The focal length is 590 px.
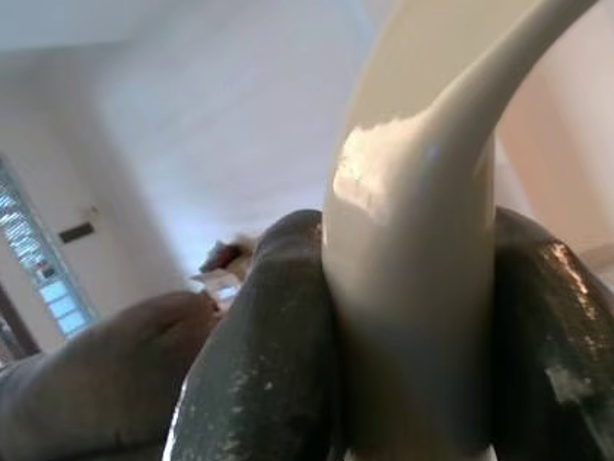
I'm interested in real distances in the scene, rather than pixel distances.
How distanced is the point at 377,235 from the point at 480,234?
11 millimetres

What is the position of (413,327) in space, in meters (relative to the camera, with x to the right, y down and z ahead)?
(0.012, 0.011, 0.064)

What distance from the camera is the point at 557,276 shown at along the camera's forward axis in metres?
0.065

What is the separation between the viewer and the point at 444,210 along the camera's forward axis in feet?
0.195

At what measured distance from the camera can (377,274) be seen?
64 millimetres

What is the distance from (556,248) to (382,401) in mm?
28

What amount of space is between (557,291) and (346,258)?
2.4cm

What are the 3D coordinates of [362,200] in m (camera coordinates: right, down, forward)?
(0.006, -0.003, 0.064)

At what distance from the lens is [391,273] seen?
6.3 centimetres

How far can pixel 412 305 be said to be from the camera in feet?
0.208

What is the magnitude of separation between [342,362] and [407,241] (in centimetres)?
1.8

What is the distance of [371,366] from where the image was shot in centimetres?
6.8

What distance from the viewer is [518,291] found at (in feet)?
0.214

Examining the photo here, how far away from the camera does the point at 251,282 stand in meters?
0.071

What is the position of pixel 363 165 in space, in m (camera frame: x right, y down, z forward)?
(0.006, -0.007, 0.064)

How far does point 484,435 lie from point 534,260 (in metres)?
0.024

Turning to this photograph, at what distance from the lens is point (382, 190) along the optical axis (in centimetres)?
6.1
